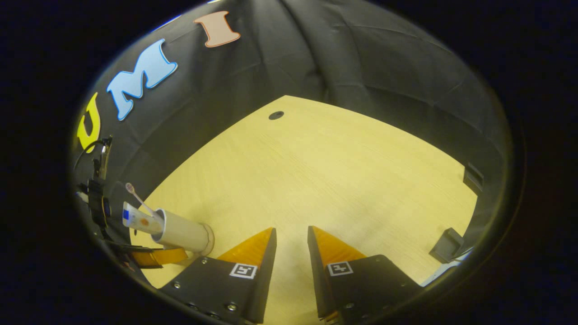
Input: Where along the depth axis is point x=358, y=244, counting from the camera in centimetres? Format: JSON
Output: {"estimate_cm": 17.4}
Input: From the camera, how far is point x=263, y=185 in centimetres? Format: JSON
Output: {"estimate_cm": 29.5}
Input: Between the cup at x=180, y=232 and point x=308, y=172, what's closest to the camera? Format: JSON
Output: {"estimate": "cup at x=180, y=232"}
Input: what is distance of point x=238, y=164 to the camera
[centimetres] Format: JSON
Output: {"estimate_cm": 36.1}
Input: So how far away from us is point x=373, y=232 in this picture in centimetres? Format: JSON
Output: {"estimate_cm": 17.7}
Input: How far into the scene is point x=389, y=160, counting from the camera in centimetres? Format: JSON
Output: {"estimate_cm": 24.3}
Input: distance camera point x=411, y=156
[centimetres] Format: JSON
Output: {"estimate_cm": 22.8}
